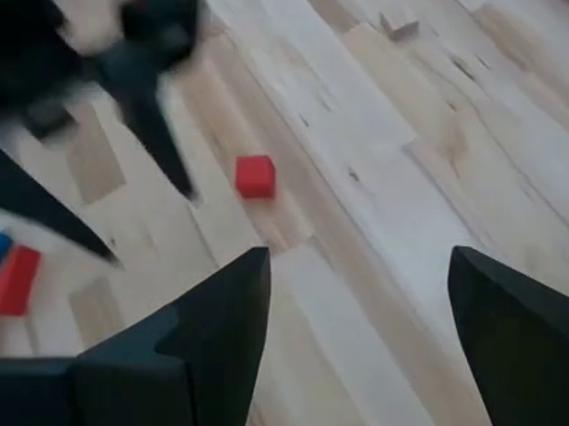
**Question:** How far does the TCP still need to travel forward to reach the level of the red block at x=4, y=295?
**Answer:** Around 241 millimetres

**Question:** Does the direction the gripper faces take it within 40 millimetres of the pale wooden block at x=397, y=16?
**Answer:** Nope

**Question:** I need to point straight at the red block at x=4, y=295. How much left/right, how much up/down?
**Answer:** Left: 283 millimetres and down: 168 millimetres

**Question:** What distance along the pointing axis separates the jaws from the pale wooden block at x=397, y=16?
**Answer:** Around 421 millimetres

